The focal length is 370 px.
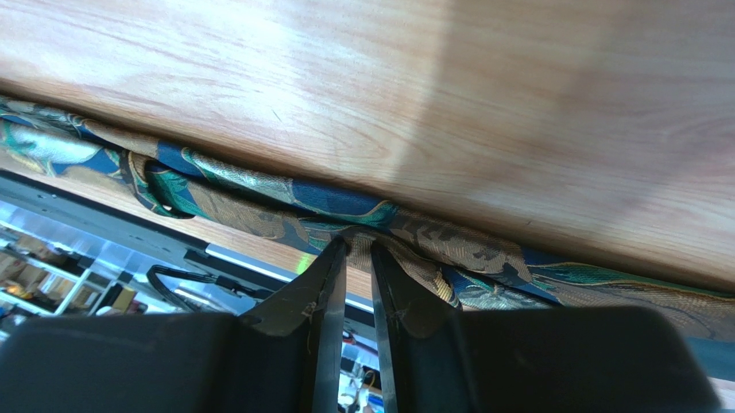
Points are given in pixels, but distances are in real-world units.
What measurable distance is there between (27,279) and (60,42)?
438.9 cm

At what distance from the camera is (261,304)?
8.4cm

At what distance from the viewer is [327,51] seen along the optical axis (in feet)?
0.240

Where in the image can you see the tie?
(259,210)

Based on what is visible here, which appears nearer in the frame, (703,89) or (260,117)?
(703,89)

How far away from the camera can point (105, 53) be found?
0.334 feet

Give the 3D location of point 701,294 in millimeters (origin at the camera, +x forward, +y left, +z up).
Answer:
(97, -89, -24)

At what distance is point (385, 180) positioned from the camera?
109mm

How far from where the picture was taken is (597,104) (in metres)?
0.062

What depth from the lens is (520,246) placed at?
11.1 cm

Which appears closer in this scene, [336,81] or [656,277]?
[336,81]

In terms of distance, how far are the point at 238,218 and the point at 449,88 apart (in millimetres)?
115

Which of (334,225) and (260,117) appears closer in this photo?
(260,117)

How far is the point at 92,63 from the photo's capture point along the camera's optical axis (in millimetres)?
109

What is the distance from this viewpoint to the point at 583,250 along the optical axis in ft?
0.343

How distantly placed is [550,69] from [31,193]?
447 mm

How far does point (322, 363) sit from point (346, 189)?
0.057m

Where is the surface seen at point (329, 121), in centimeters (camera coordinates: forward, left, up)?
(9.3, 0.8, 2.1)
